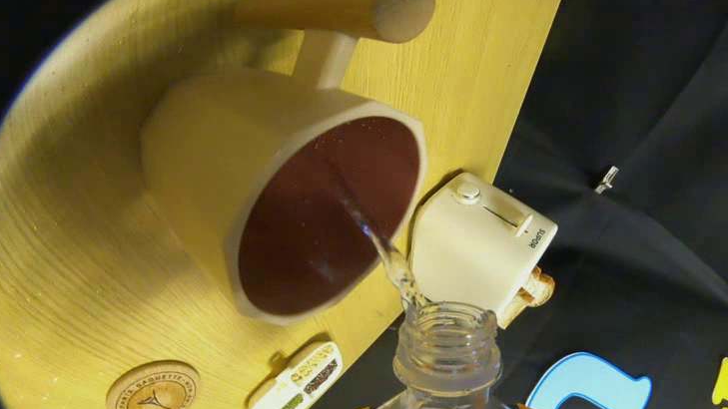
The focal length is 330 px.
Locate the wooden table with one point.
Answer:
(61, 270)

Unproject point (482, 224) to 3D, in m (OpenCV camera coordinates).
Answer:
(0.147, 0.027, 0.388)

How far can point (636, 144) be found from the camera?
1.974ft

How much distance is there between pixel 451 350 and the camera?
8.1 centimetres

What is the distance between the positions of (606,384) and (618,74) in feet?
2.715

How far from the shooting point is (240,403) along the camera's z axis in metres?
0.285

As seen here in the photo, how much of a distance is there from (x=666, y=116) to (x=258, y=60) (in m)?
0.812

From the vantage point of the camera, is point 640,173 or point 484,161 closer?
point 484,161

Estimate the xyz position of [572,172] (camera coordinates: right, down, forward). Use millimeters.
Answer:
(576, -136, 797)

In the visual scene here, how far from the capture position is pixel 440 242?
1.360 feet

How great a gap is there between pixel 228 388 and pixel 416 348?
0.283m

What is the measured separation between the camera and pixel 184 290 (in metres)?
0.192

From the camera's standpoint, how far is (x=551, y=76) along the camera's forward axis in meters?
0.679

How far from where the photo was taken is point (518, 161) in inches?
35.98

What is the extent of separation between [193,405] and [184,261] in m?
0.176

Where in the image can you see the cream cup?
(281, 201)

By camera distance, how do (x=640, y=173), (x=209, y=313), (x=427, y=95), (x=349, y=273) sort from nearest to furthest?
1. (x=349, y=273)
2. (x=209, y=313)
3. (x=427, y=95)
4. (x=640, y=173)

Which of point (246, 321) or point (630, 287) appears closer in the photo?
point (246, 321)

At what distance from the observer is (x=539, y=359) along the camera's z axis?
537mm
